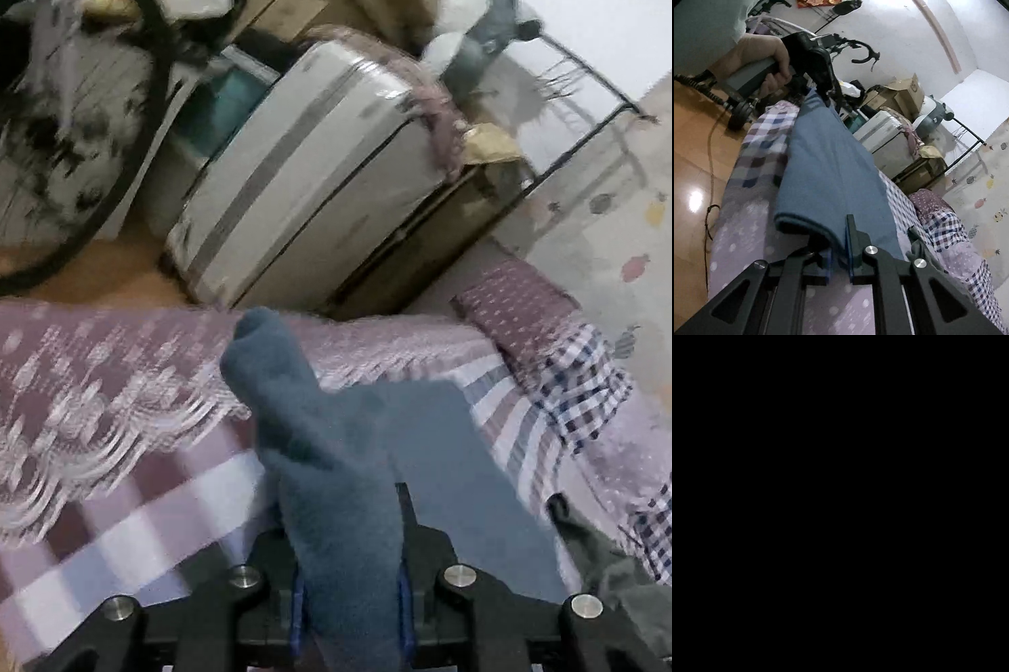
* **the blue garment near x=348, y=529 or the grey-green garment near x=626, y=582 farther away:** the grey-green garment
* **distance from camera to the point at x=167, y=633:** 0.06 meters
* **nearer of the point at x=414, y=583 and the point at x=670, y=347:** the point at x=414, y=583
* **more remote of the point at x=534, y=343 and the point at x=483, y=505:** the point at x=534, y=343
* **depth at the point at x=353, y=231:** 0.97 meters
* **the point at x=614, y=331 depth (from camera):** 1.19 meters
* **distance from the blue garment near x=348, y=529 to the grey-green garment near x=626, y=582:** 0.52 meters
